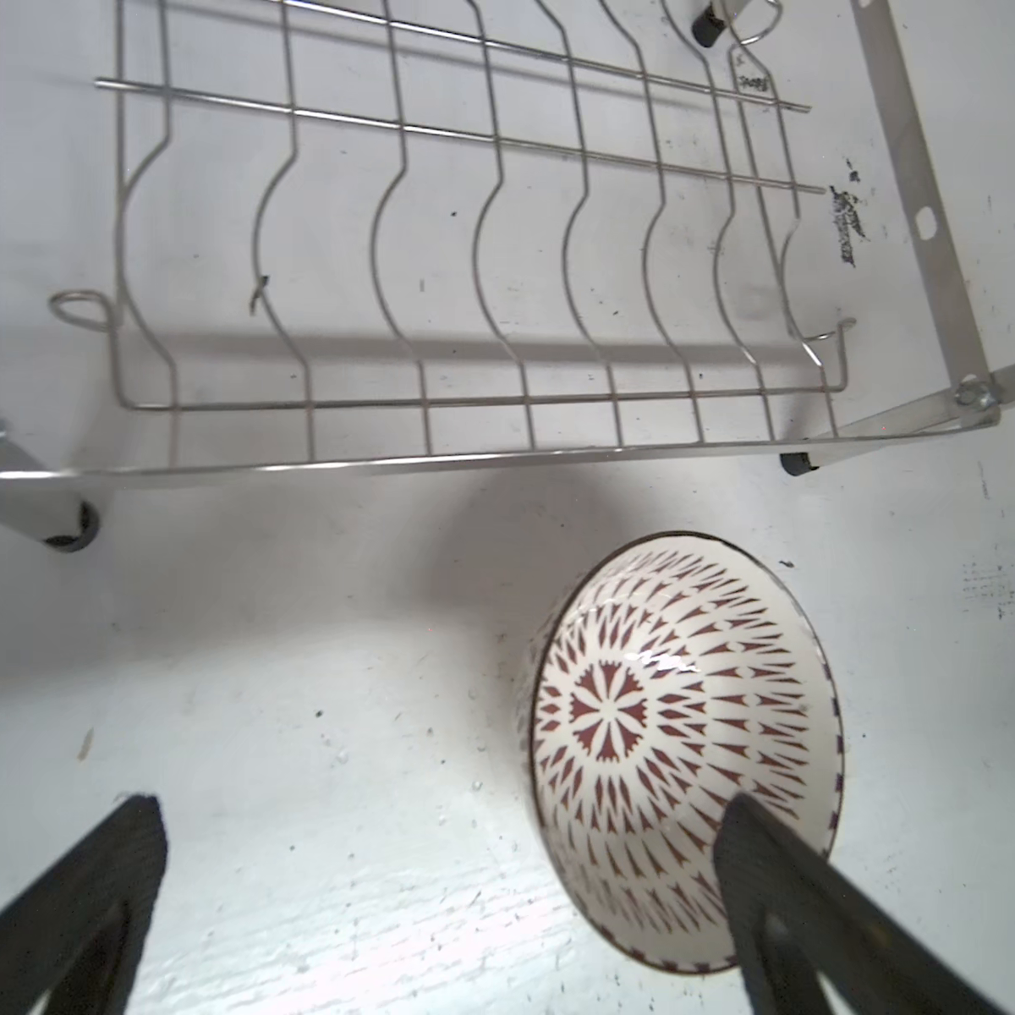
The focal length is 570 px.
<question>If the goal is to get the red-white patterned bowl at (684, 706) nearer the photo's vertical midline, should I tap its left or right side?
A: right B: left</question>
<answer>A: right</answer>
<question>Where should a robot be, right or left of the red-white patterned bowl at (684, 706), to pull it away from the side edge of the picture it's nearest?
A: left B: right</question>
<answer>A: left</answer>
